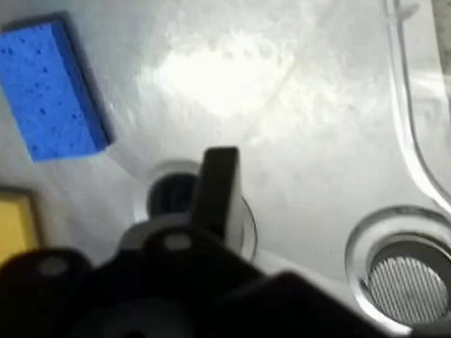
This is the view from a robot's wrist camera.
> From the image, estimate how long the blue sponge at (32, 56) really is. [m]
0.111
